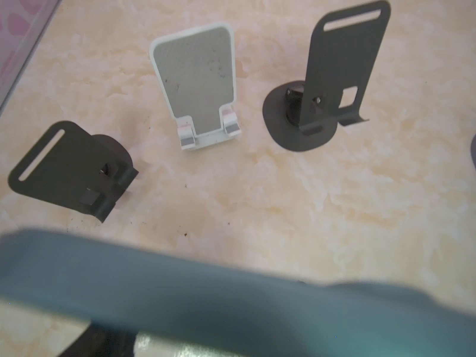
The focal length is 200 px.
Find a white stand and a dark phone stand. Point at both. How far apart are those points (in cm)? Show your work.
White stand: pixel (197, 84), depth: about 17.1 cm
Dark phone stand: pixel (67, 170), depth: about 15.7 cm
Difference in the image plane: about 12.2 cm
Depth difference = 17.1 - 15.7 = 1.4 cm
Straight-line distance = sqrt(difference in the image plane^2 + depth difference^2) = sqrt(12.2^2 + 1.4^2) = 12.3 cm
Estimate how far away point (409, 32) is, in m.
0.255
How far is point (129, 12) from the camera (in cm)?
27.7
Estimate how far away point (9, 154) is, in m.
0.237
